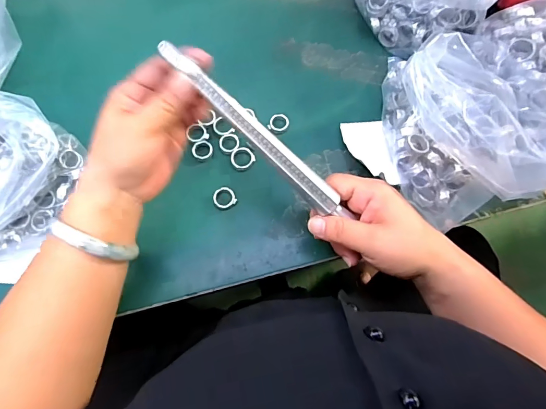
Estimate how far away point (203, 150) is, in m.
0.38
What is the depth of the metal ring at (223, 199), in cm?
36.3
